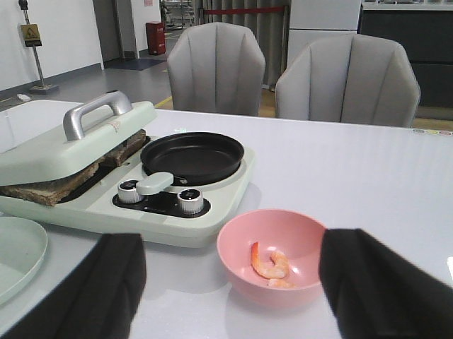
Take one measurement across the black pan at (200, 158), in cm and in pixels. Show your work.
Real span ≈ 15.5 cm
Edge pixels: (141, 158), (241, 158)
Span in pixels = 241 - 141 = 100 px
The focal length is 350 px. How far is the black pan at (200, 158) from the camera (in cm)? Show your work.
Distance = focal length × real span / span in pixels = 350 × 15.5 / 100 = 54.2 cm
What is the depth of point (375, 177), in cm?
63.1
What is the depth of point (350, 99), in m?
1.297
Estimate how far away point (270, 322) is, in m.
0.358
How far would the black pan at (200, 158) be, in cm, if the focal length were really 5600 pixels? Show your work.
Distance = focal length × real span / span in pixels = 5600 × 15.5 / 100 = 868.0 cm
